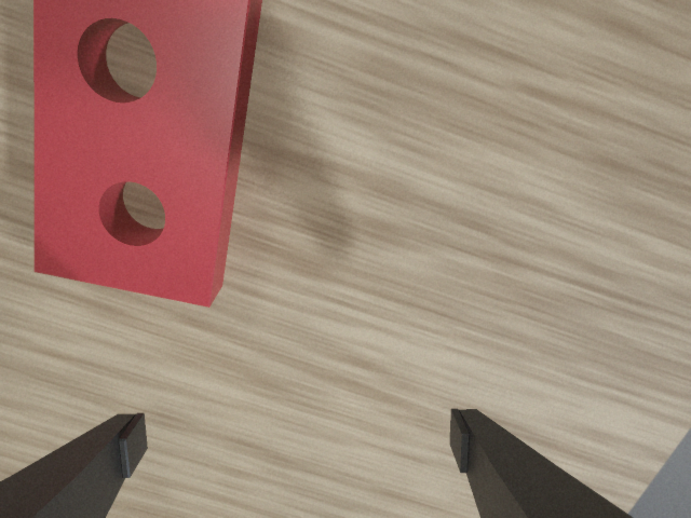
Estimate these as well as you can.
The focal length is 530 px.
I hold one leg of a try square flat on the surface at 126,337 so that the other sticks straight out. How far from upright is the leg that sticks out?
About 0°
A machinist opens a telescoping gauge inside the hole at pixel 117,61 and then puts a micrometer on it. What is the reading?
About 25mm
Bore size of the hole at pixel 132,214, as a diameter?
About 23mm
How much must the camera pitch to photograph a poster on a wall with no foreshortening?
About 69°
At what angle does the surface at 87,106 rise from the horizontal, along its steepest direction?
About 0°
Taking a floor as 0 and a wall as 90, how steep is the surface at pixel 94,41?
About 90°
